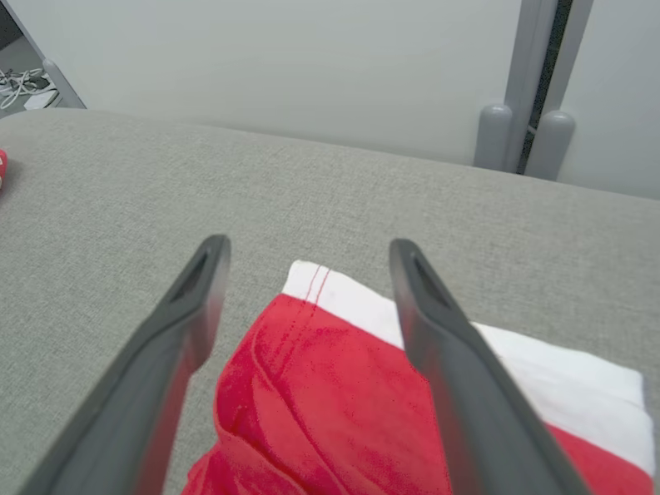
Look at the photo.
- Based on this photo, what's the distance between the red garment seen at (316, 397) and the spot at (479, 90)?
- approximately 0.476 m
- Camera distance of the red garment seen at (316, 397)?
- approximately 0.158 m
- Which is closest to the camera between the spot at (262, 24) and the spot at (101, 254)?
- the spot at (101, 254)
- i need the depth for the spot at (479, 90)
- approximately 0.510 m
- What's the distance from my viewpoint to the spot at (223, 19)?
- approximately 0.594 m
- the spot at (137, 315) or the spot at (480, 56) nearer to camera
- the spot at (137, 315)
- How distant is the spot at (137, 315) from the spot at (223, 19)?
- approximately 0.524 m
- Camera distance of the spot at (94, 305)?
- approximately 0.255 m
